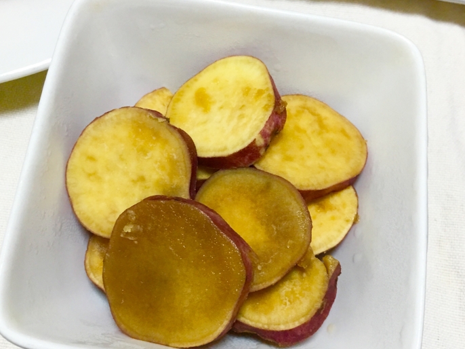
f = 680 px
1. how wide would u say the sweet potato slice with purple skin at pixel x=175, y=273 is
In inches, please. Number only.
1.7
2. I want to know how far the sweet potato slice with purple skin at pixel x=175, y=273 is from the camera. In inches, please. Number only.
8.1
